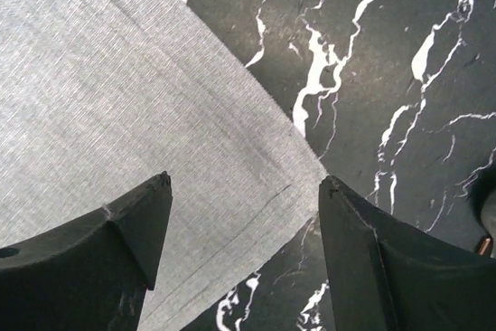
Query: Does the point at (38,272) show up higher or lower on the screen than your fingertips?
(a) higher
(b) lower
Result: (b)
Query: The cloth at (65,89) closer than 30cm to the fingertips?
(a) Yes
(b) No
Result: (a)
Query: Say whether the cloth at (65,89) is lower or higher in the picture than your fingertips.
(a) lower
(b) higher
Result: (b)
